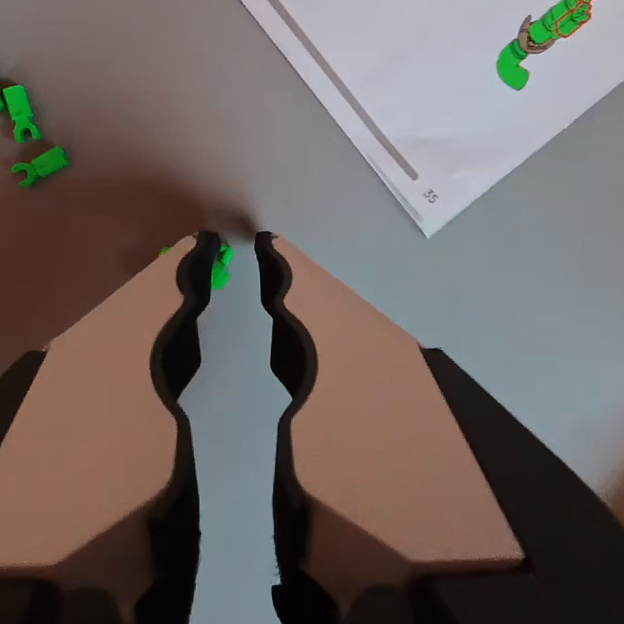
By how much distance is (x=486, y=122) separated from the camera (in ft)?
0.526

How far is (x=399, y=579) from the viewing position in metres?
0.067

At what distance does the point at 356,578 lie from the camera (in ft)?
0.233

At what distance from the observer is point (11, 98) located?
0.136m

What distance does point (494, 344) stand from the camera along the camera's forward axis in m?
0.170
